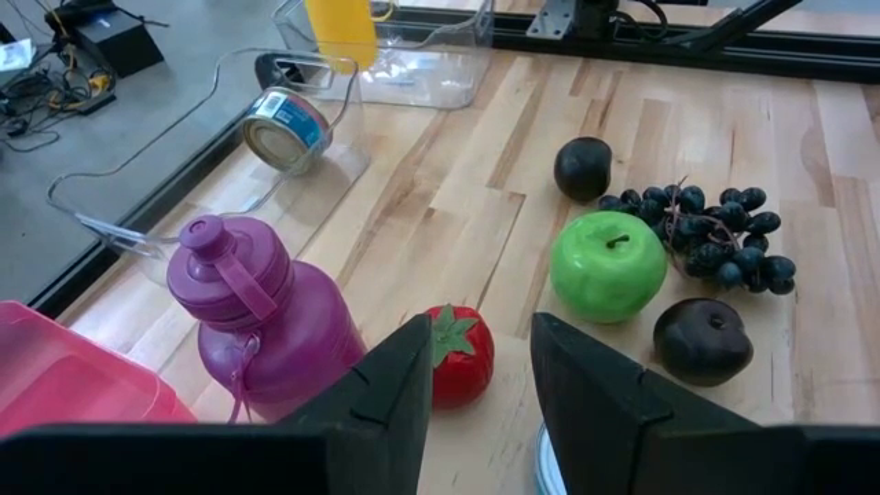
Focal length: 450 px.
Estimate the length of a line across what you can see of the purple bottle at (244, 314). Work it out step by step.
Actual size ≈ 6.6 cm
Opposite edges: (198, 338), (326, 274)
Size in pixels = √((326 − 198)² + (338 − 274)²) = 143 px
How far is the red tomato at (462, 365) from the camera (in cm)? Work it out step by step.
Actual size ≈ 6.4 cm
Opposite edges: (458, 306), (465, 406)
Size in pixels = √((465 − 458)² + (406 − 306)²) = 100 px
Depth = focal length × actual size ÷ size in pixels = 450 × 6.4 ÷ 100 = 28.8 cm
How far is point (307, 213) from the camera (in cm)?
45.8
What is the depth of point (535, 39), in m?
0.609
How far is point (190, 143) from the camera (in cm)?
216.9
